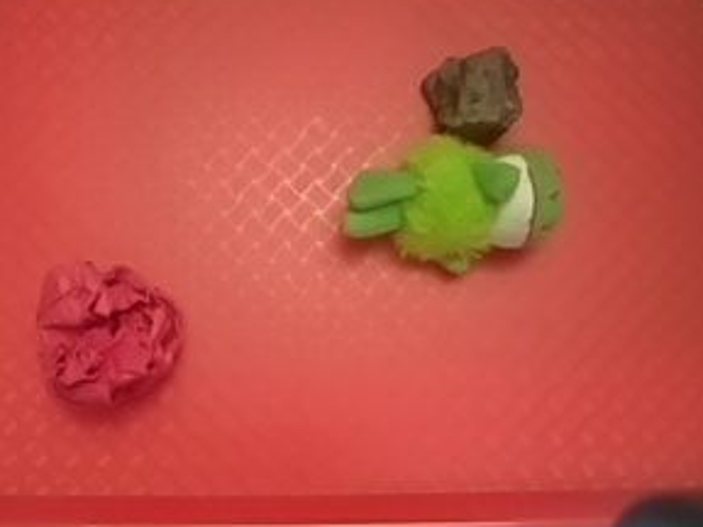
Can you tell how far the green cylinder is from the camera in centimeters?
I don't see the green cylinder anywhere in the frame.
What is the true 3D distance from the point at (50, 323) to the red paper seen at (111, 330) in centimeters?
Roughly 2.0 cm in a straight line.
